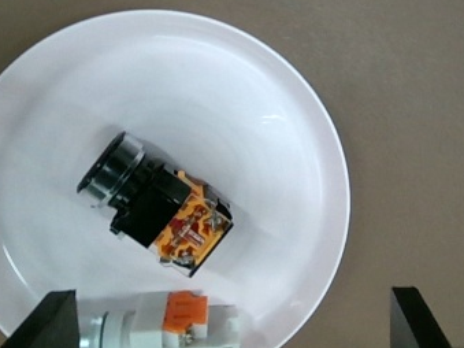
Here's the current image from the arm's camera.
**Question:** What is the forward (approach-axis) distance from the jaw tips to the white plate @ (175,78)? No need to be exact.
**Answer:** approximately 0.10 m

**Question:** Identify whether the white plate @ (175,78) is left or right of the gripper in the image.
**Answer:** left

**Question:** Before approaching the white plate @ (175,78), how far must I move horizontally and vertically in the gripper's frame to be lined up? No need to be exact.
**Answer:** left 0.03 m, then up 0.06 m

